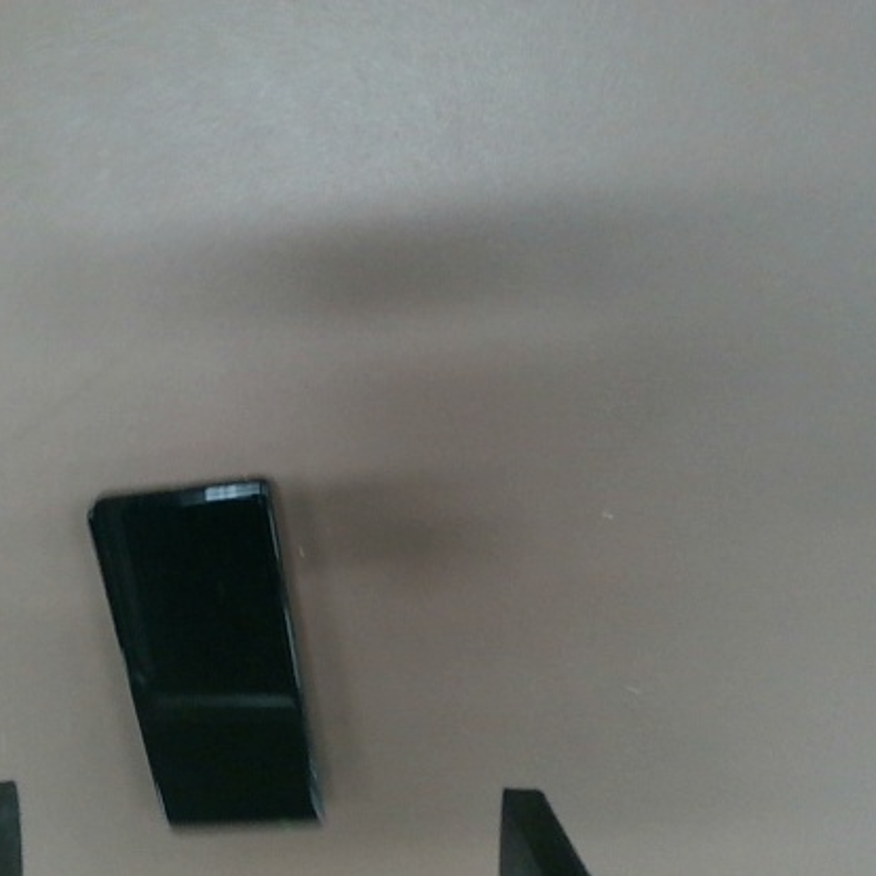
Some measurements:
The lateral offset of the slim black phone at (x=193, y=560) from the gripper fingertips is 4cm to the left.
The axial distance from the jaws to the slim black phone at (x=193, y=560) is 16cm.
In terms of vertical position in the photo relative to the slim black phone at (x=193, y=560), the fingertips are further down.
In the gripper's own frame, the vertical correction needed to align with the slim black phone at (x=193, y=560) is 2cm up.
